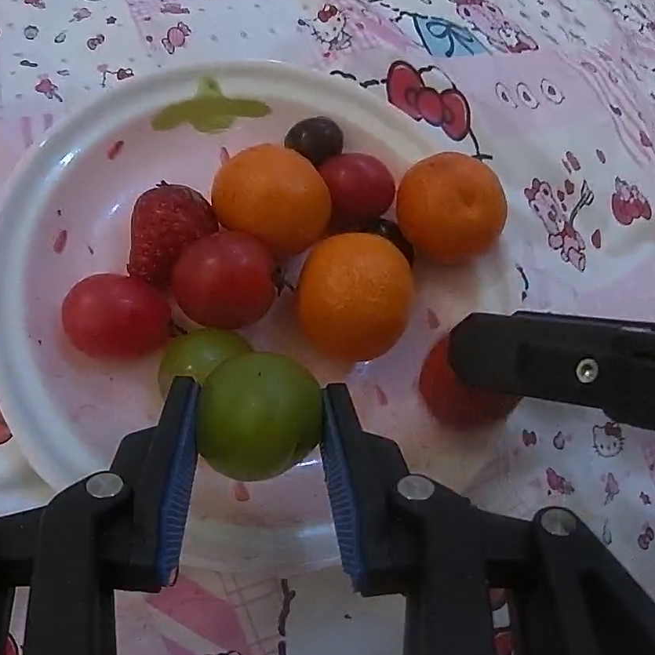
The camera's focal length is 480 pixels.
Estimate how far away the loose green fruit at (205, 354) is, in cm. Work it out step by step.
True size ≈ 2.9 cm
Endpoints: (157, 372), (245, 340)
Apparent size = √((245 - 157)² + (372 - 340)²) = 94 px
Distance from the camera = focal length · true size / apparent size = 480 · 2.9 / 94 = 14.8 cm
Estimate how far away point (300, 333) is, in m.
0.172
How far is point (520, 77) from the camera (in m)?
0.239
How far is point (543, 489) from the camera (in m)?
0.157
